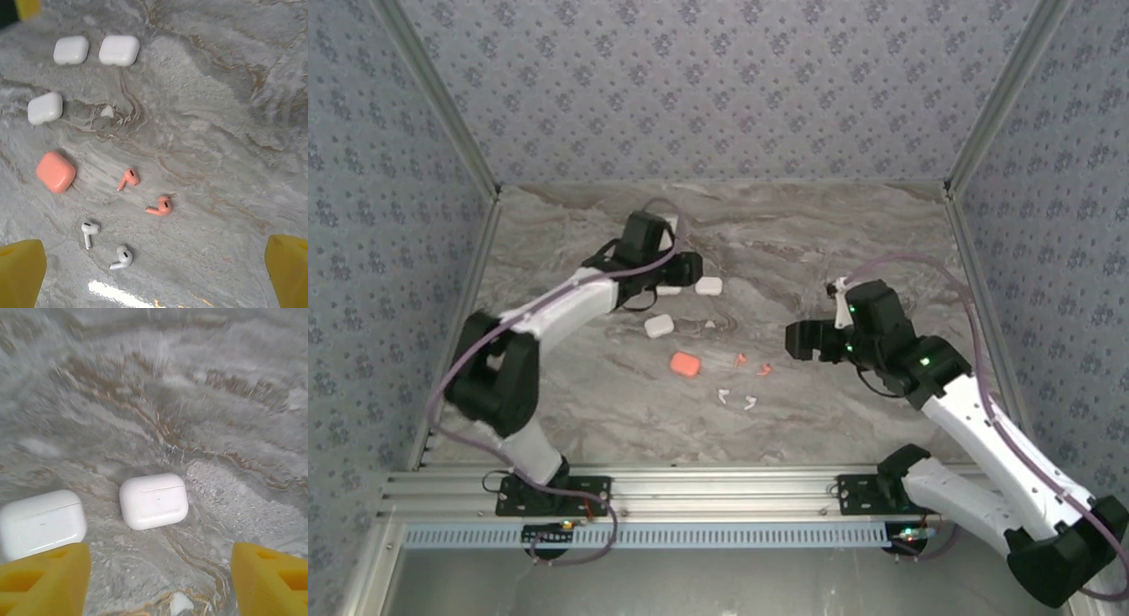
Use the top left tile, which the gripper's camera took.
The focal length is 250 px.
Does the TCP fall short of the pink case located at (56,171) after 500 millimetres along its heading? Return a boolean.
False
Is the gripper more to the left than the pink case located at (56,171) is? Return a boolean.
False
